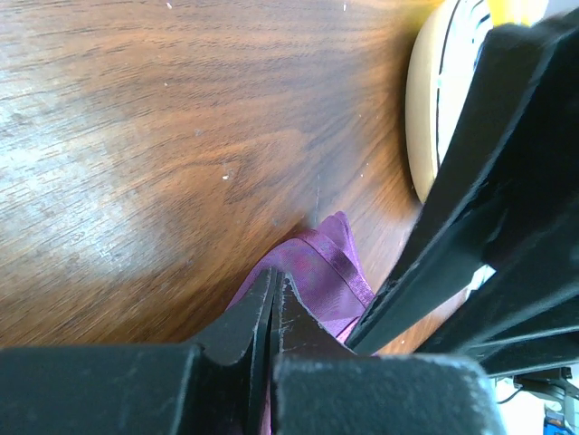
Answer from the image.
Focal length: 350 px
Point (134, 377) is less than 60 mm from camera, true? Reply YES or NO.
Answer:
YES
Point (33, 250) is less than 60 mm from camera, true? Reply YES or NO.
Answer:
NO
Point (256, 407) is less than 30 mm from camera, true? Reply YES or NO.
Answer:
NO
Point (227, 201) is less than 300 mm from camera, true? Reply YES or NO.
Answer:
YES
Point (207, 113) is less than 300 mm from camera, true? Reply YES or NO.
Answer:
YES
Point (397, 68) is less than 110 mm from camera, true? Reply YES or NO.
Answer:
NO
